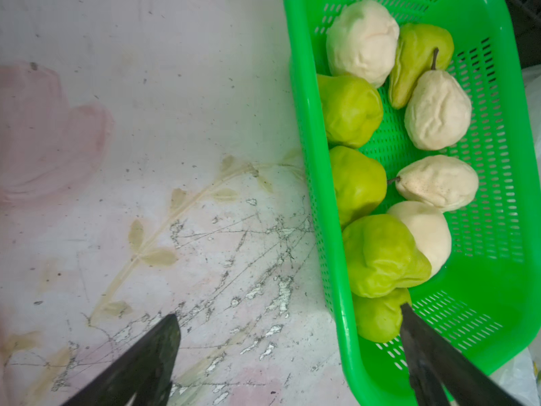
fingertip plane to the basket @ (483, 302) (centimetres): 13
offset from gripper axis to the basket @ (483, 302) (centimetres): right 23 / down 14
